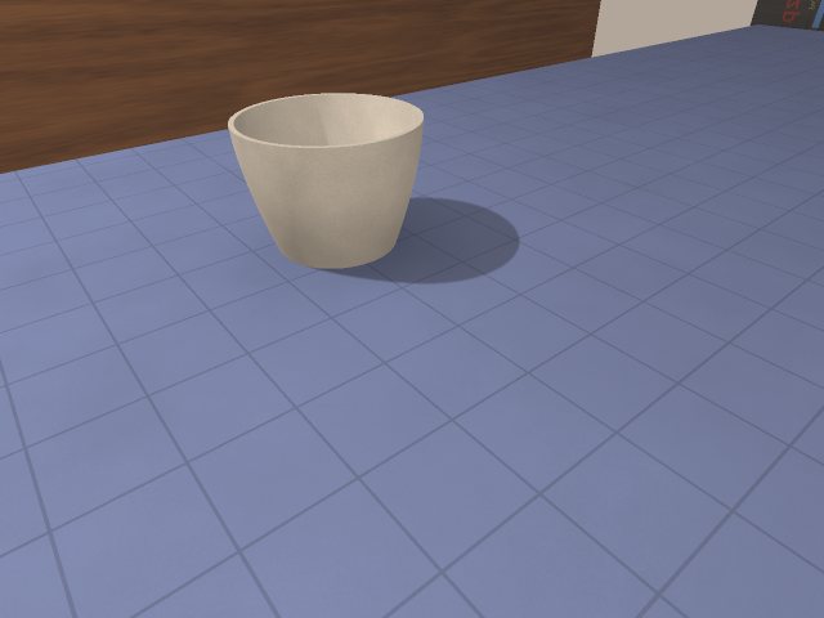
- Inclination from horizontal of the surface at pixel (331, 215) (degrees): 77
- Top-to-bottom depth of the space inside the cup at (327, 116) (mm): 53
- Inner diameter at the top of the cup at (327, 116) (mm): 77
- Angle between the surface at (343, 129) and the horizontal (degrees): 81
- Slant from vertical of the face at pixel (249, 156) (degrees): 6
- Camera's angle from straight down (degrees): 56
